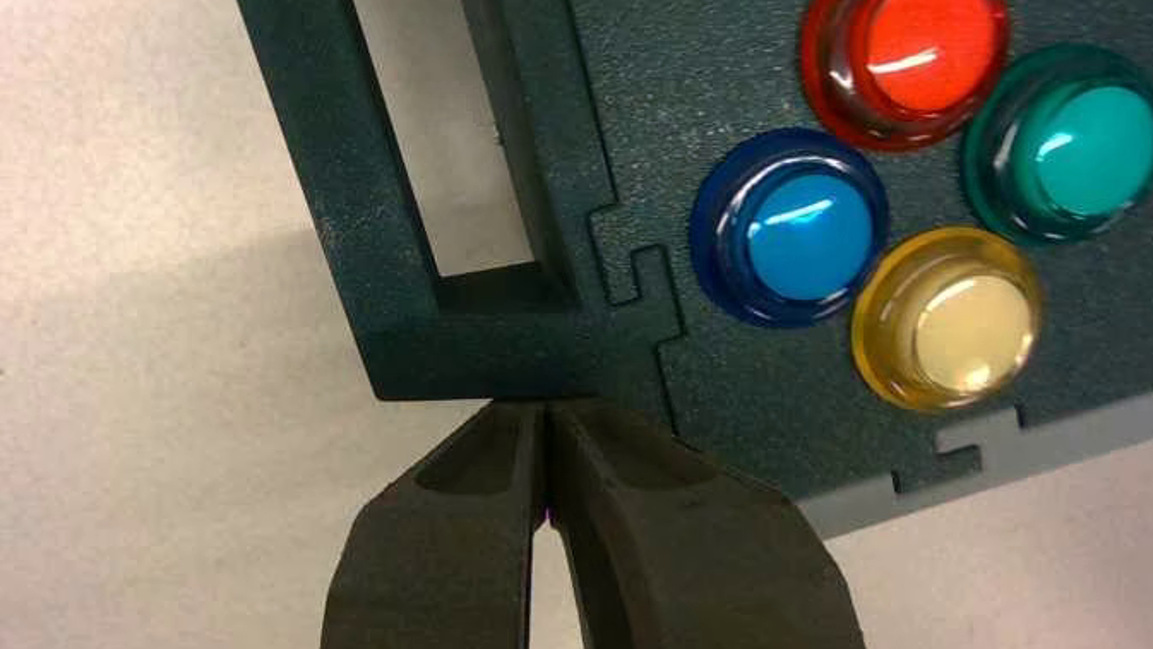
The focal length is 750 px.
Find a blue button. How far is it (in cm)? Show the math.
Location: (809, 233)
Opposite edges: (765, 283), (857, 191)
Size in pixels = √((857 - 765)² + (283 - 191)²) = 130 px
Real size ≈ 2.0 cm
Depth = focal length × real size / size in pixels = 750 × 2.0 / 130 = 11.5 cm
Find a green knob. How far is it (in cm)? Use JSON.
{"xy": [1066, 134], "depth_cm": 11.2}
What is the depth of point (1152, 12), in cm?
11.8
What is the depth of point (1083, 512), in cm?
24.0
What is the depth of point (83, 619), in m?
0.221
